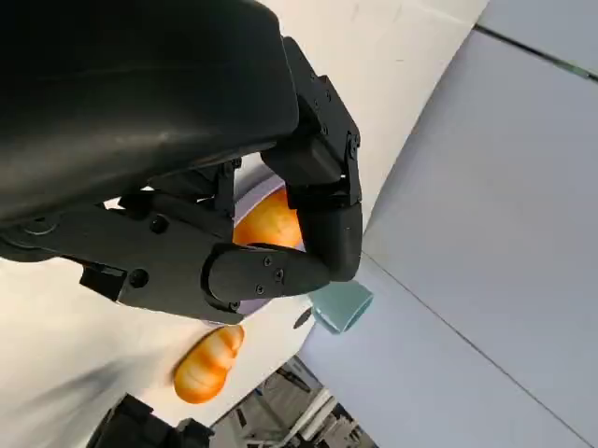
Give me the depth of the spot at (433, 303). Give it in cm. ~59.7 cm
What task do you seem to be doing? I seem to be handling bread at a lilac dish, perhaps putting it in or taking it out.
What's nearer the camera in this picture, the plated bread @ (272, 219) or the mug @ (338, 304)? the plated bread
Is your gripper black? Yes, it's black.
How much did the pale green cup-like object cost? I can't tell its price from a photo.
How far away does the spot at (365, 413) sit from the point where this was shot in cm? ~76.9 cm
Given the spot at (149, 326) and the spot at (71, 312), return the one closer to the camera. the spot at (71, 312)
